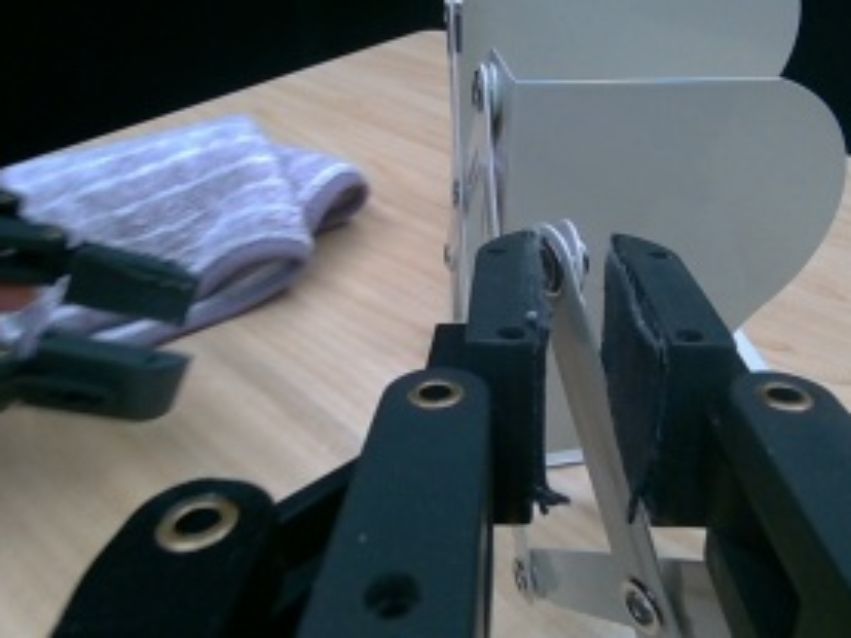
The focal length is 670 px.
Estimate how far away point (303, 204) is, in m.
0.318
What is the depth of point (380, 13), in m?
1.396
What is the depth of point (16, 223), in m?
0.219
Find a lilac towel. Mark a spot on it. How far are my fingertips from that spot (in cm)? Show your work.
Where the fingertips would meet: at (569, 307), depth ~ 11.2 cm
Lilac towel: at (201, 198), depth ~ 30.4 cm
Forward = object depth - fingertip depth = 30.4 - 11.2 = 19.2 cm
Right of the fingertips ~ -15.2 cm
Down from the fingertips ~ -3.8 cm
Distance = sqrt(forward**2 + right**2 + down**2) = sqrt(19.2**2 + (-15.2)**2 + (-3.8)**2) = 24.8 cm
